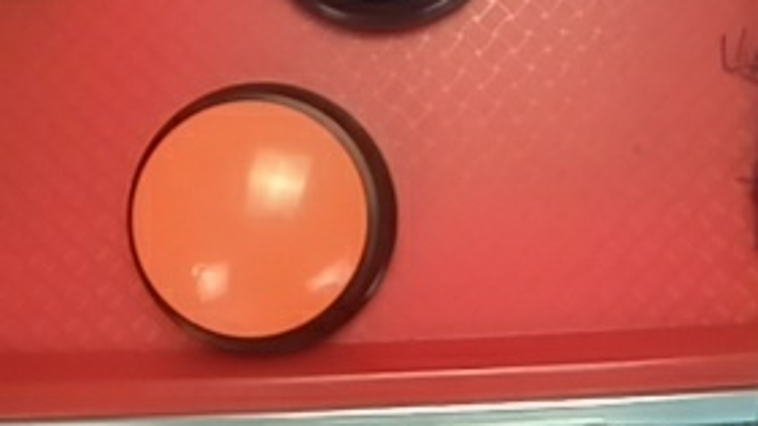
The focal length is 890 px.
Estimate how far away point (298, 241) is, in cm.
26.0
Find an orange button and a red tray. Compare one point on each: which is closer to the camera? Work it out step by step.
Orange button: pixel (263, 192), depth ≈ 26.1 cm
Red tray: pixel (567, 133), depth ≈ 29.7 cm
Comparison: 26.1 < 29.7
Closer to the camera: orange button
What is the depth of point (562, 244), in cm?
29.4
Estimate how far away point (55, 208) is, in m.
0.293
